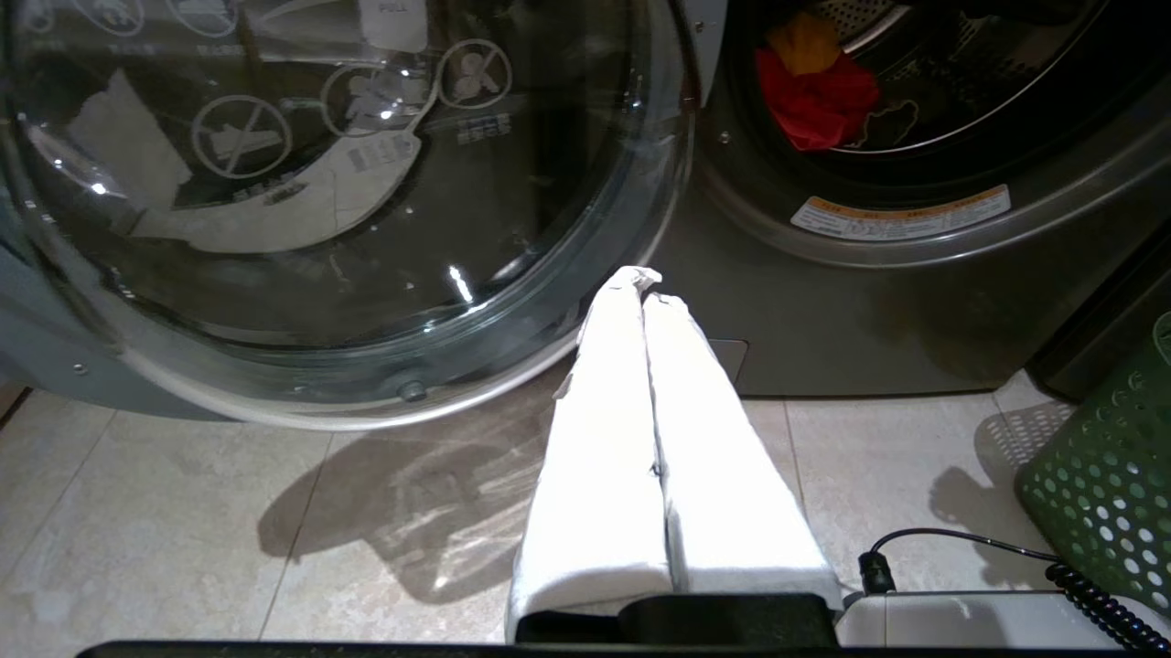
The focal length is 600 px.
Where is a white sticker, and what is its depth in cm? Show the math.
Position in the image: (835, 220)
Edges: (791, 222), (1010, 209)
Apparent span = √((1010 - 791)² + (222 - 209)²) = 219 px
Physical span ≈ 23.6 cm
Depth = focal length · physical span / apparent span = 600 · 23.6 / 219 = 64.7 cm
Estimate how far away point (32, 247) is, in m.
0.311
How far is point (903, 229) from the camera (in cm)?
67.1
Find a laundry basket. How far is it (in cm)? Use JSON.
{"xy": [1095, 478], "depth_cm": 66.2}
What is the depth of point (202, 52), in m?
0.322
